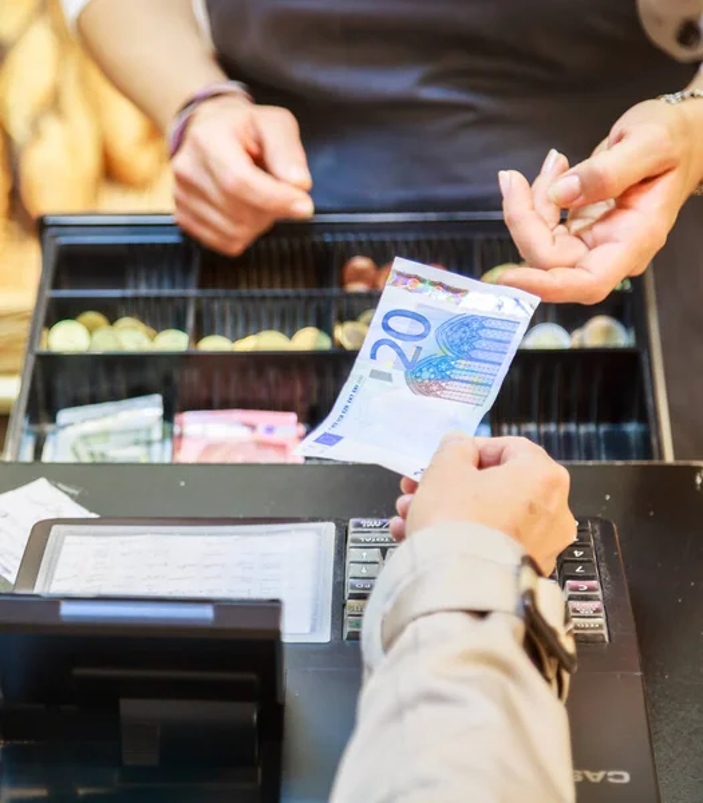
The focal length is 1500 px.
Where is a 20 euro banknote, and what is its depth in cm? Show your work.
Location: (422, 368)
Edge pixels: (344, 459), (494, 288)
Size in pixels = √((494 − 344)² + (459 − 288)²) = 227 px
True size ≈ 11.4 cm
Distance = focal length × true size / size in pixels = 1500 × 11.4 / 227 = 75.3 cm
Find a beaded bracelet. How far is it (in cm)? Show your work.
Location: (197, 103)
Edge pixels: (168, 137), (237, 80)
Size in pixels = √((237 − 168)² + (137 − 80)²) = 89 px
True size ≈ 5.8 cm
Distance = focal length × true size / size in pixels = 1500 × 5.8 / 89 = 97.8 cm
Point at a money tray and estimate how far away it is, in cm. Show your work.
Location: (316, 299)
Edge pixels: (38, 299), (659, 363)
Size in pixels = √((659 − 38)² + (363 − 299)²) = 624 px
True size ≈ 38.0 cm
Distance = focal length × true size / size in pixels = 1500 × 38.0 / 624 = 91.3 cm
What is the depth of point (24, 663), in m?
0.610
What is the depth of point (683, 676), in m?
0.668
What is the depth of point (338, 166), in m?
1.013
